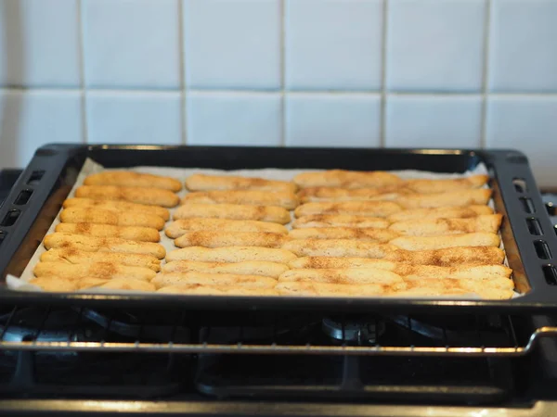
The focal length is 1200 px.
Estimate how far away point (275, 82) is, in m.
1.004
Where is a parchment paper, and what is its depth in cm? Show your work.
Position in the image: (181, 177)
Endpoints: (6, 277), (482, 166)
Apparent size = √((482 - 6)² + (277 - 166)²) = 489 px
Actual size ≈ 39.0 cm
Depth = focal length × actual size / apparent size = 1200 × 39.0 / 489 = 95.7 cm
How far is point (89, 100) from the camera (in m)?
1.016
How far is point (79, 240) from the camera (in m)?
0.860
